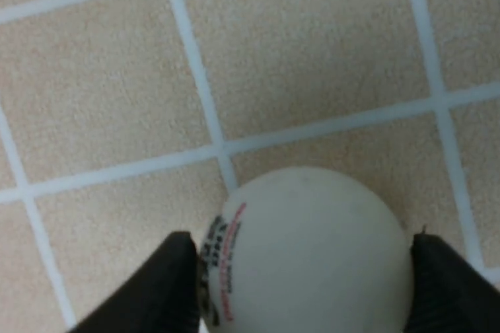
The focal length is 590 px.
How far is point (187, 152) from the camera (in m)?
0.13
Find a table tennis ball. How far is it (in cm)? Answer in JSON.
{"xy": [304, 292], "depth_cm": 9.6}
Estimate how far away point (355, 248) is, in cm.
9.9
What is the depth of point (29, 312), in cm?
14.4
